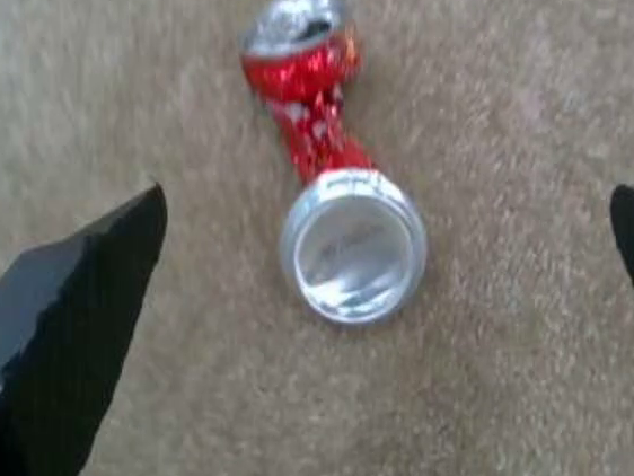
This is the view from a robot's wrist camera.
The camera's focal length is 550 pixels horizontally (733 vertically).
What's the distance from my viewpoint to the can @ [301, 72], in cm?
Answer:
Approx. 24.3 cm.
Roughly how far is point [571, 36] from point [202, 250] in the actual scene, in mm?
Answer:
Approx. 200 mm.
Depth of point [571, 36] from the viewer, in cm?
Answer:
Approx. 26.9 cm.
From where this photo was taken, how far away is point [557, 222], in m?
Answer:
Approx. 0.238 m.
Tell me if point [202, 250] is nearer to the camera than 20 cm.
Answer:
No.
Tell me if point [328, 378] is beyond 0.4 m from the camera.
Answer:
No.
